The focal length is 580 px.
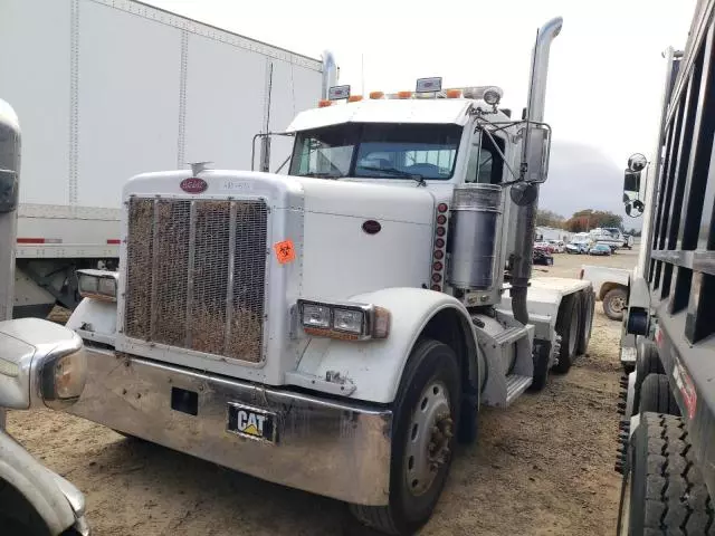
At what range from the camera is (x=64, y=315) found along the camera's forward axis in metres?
8.66

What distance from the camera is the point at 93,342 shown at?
3807mm

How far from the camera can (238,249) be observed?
3.12m

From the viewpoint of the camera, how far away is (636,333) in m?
4.52

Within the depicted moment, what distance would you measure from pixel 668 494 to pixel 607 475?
2797 mm

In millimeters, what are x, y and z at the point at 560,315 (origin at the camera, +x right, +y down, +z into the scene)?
(2550, 597, 7238)

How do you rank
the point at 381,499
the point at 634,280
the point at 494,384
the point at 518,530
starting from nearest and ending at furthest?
the point at 381,499 < the point at 518,530 < the point at 494,384 < the point at 634,280

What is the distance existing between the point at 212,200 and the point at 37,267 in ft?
15.7

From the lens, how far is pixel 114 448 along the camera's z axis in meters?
4.32

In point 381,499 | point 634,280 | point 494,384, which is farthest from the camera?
point 634,280

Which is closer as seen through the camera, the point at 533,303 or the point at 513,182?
the point at 513,182

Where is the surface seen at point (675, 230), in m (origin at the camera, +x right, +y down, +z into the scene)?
(1.81, -0.21, 3.28)

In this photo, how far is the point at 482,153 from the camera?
4.66m

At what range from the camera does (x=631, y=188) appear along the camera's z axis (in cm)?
693

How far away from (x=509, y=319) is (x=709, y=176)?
10.8 ft

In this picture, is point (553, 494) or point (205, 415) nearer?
point (205, 415)

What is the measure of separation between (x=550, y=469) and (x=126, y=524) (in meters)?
3.00

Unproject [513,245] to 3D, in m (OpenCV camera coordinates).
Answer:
(1.44, -0.21, 5.31)

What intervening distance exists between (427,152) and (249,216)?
1.89 metres

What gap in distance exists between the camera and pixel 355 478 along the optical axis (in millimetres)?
2826

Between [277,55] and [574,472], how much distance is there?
6.94 metres

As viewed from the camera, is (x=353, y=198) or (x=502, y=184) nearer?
(x=353, y=198)

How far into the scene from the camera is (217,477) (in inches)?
155
